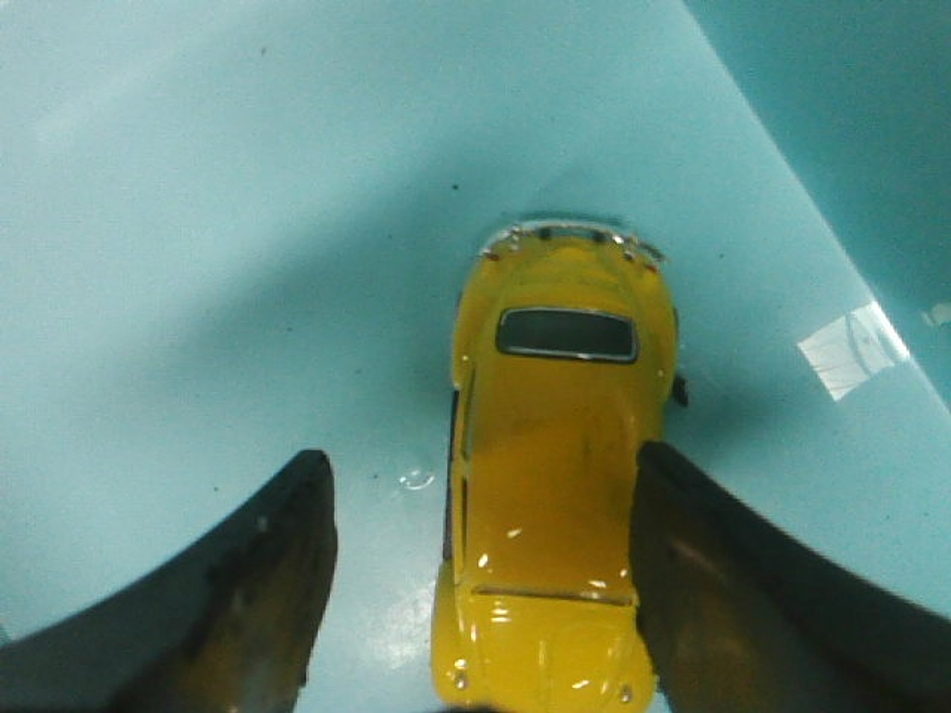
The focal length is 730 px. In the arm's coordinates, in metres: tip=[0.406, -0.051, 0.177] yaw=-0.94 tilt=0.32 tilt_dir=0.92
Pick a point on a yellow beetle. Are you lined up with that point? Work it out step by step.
Yellow beetle: at (566, 326)
Going straight down, the gripper lands at: (479, 511)
Offset right in the picture ≈ 0.014 m
Offset up in the picture ≈ 0.033 m
Picture right, in the arm's axes = (cos(yaw), sin(yaw)) = (cos(-0.94), sin(-0.94)) = (0.590, -0.808)
Picture up, in the arm's axes = (-sin(yaw), cos(yaw)) = (0.808, 0.590)
Move = offset right × picture right + offset up × picture up = 0.014 × (0.590, -0.808) + 0.033 × (0.808, 0.590) = (0.035, 0.008) m
Goal = tip + move = (0.406, -0.051) + (0.035, 0.008) = (0.441, -0.043) m
Length of the move = √(0.035² + 0.008²) = 0.036 m
Lined up (within 0.02 m)? 0.036 ≥ 0.02, so no
